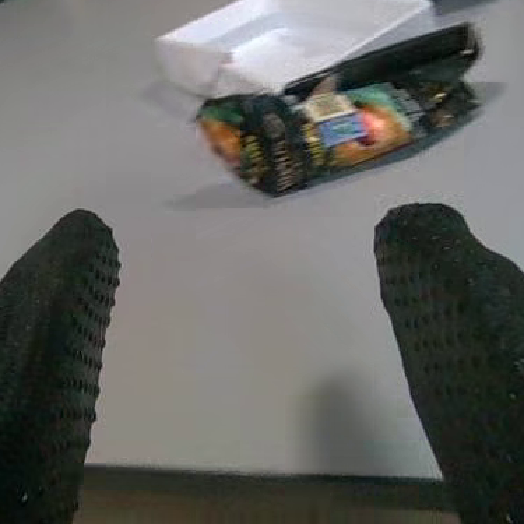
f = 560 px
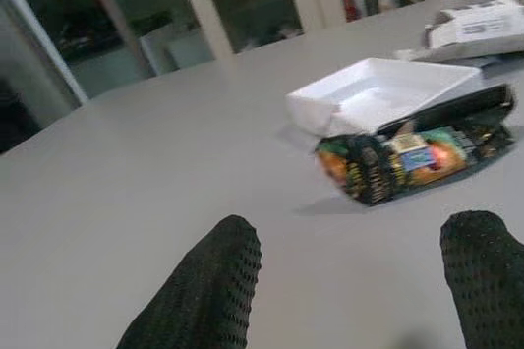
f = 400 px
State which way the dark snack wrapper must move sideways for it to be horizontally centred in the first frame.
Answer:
Left.
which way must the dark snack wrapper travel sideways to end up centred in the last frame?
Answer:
Left.
